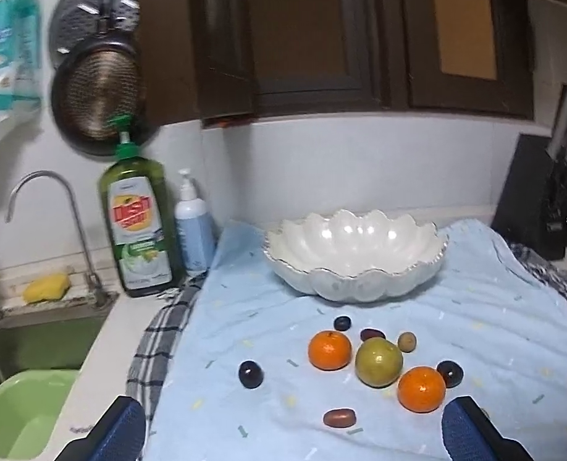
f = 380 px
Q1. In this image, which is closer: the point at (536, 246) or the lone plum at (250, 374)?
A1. The lone plum at (250, 374).

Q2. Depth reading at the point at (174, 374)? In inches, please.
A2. Roughly 15 in.

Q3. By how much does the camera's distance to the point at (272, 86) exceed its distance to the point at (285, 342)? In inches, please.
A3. Roughly 14 in.

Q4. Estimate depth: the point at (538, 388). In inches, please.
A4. Roughly 12 in.

